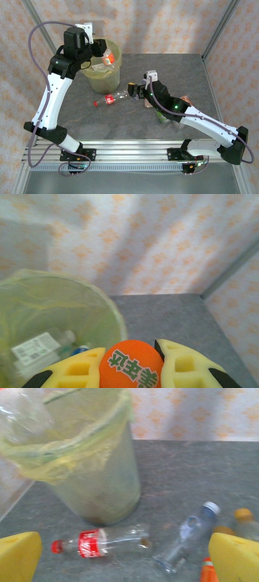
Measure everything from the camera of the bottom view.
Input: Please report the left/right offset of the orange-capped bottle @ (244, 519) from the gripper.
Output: 24.0 centimeters right
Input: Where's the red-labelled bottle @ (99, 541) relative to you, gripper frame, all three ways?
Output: 5.6 centimeters left, 21.6 centimeters down, 20.1 centimeters forward
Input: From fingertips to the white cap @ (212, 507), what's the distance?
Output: around 34.0 centimeters
